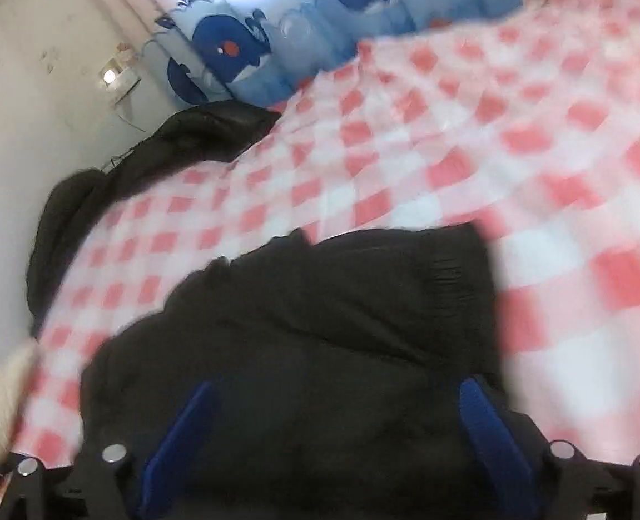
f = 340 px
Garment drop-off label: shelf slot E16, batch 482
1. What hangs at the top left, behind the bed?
It is a blue curtain with a cartoon whale print.
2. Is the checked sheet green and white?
No, it's red and white.
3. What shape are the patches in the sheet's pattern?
Roughly square checks
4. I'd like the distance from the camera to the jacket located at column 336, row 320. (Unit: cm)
25.8
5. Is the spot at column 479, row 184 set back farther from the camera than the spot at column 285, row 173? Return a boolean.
false
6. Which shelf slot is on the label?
The label gives shelf slot E16.
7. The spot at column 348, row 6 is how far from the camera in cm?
71.9
